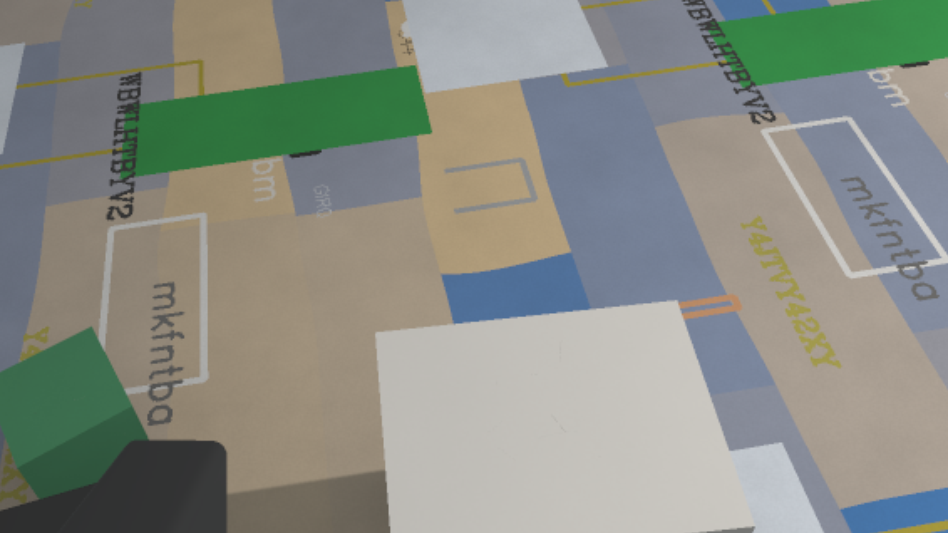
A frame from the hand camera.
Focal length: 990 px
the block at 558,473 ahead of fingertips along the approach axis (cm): 7.8
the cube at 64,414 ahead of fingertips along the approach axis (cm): 13.4
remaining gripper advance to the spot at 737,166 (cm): 22.5
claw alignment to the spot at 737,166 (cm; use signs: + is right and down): [9.3, -2.7]
